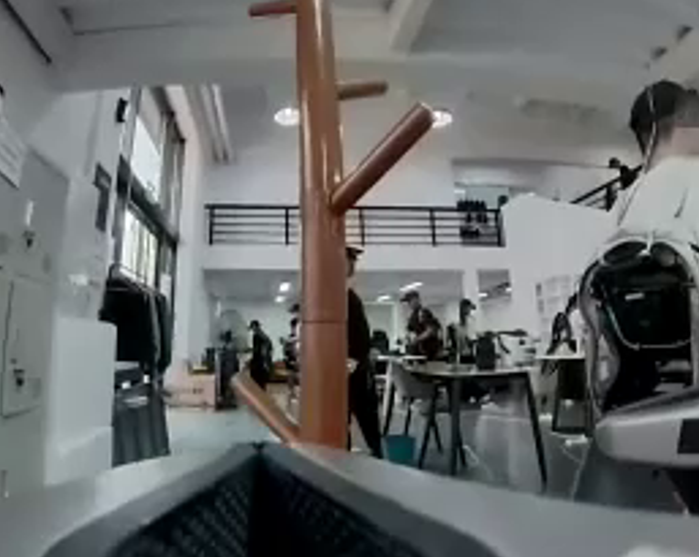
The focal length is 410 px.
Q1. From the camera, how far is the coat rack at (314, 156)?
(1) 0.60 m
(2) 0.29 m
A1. (2) 0.29 m

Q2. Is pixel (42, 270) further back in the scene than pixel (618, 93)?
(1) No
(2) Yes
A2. (1) No

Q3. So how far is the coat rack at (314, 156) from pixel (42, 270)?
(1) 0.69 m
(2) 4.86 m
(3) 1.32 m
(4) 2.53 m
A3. (3) 1.32 m

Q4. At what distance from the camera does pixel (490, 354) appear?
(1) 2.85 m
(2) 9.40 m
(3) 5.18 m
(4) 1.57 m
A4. (1) 2.85 m

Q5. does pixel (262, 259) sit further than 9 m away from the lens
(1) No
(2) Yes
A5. (1) No

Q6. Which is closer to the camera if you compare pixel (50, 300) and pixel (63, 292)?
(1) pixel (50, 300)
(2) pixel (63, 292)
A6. (1) pixel (50, 300)

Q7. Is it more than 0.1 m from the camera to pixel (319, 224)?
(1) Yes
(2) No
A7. (1) Yes

